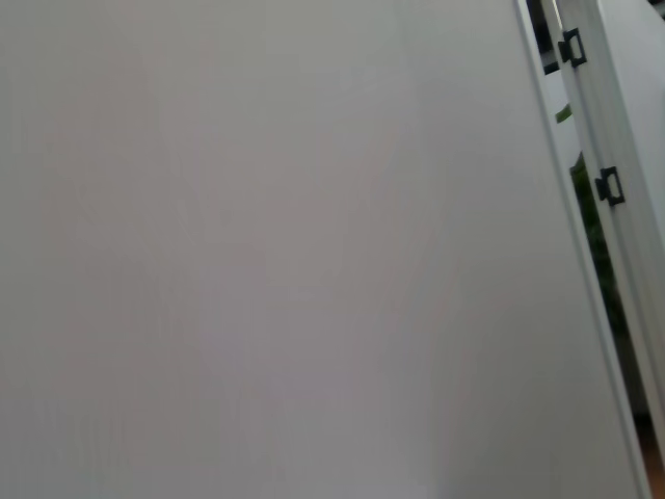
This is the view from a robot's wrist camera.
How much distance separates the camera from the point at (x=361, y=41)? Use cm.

77.6

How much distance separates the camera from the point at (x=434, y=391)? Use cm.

75.3

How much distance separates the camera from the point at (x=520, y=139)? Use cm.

117.2

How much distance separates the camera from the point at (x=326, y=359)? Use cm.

61.1

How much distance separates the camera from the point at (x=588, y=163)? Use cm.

184.8

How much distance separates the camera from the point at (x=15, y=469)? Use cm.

38.7

